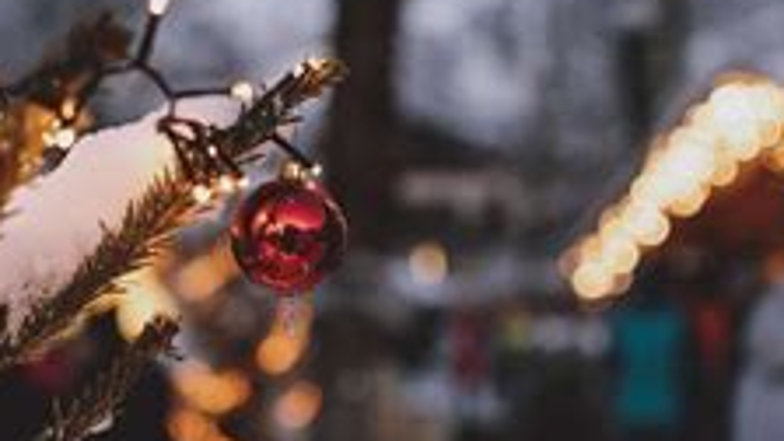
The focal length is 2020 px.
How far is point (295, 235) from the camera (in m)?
2.545
